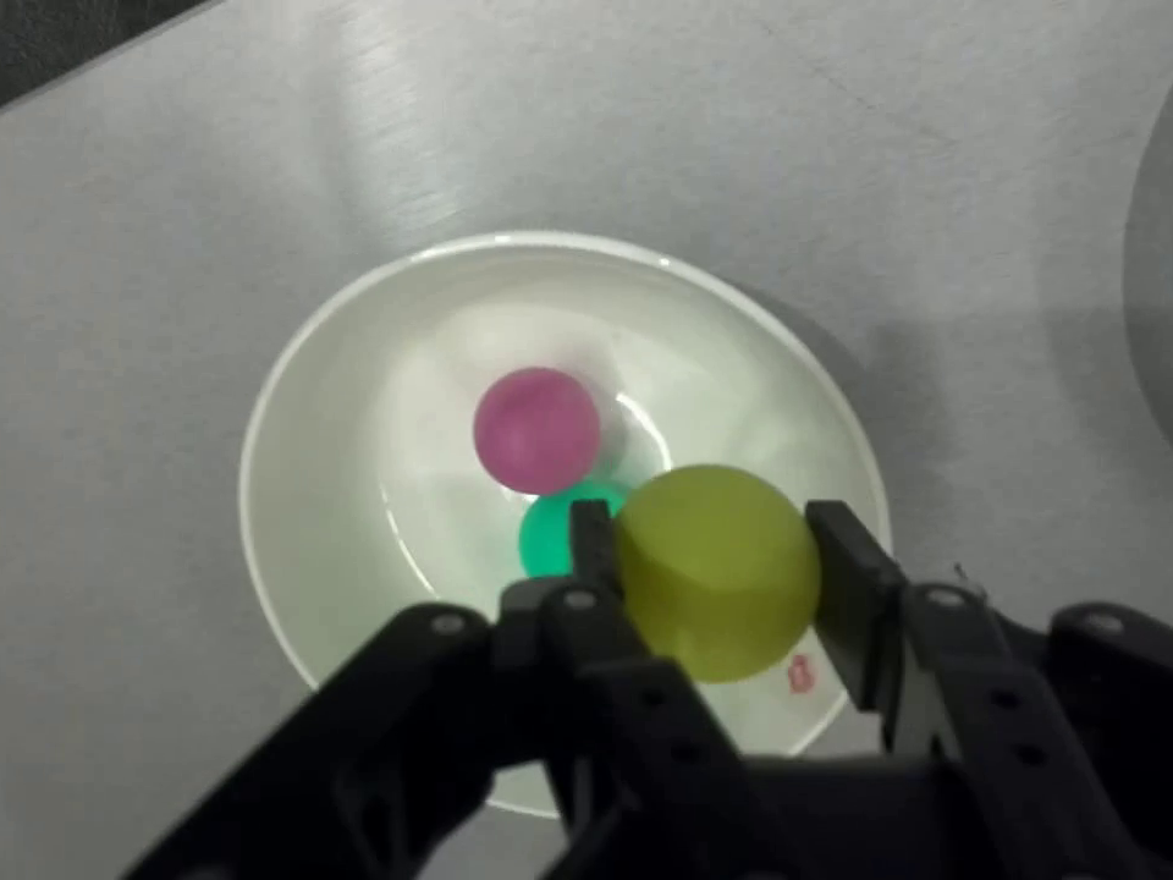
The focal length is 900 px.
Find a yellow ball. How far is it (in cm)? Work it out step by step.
Location: (717, 572)
Edge pixels: (697, 466), (743, 679)
Size in the image = sqrt((743 - 697)**2 + (679 - 466)**2) = 218 px
Real size ~ 4.1 cm
Distance from the camera = focal length * real size / size in the image = 900 * 4.1 / 218 = 16.9 cm
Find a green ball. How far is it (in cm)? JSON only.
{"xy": [550, 539], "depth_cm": 28.1}
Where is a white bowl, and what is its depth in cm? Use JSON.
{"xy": [328, 488], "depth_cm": 29.2}
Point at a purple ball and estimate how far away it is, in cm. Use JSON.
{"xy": [537, 430], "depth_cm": 27.5}
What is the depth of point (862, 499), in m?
0.226
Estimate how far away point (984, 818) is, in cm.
8.0
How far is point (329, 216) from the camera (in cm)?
30.2
